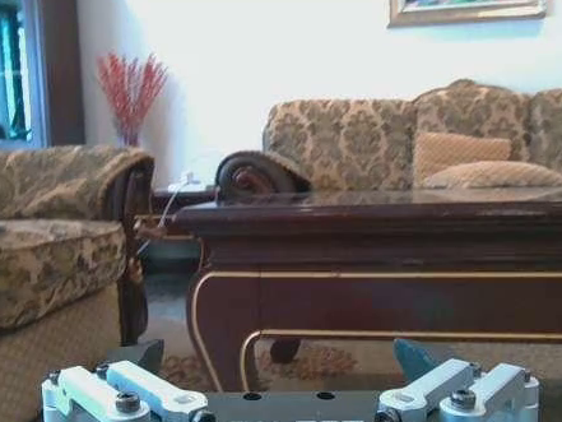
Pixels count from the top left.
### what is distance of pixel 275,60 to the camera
roughly 2.92 m

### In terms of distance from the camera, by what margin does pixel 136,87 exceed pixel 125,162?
roughly 1.39 m

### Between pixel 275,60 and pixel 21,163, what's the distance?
roughly 1.73 m

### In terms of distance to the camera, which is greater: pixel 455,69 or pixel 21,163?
pixel 455,69

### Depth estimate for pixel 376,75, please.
roughly 2.87 m

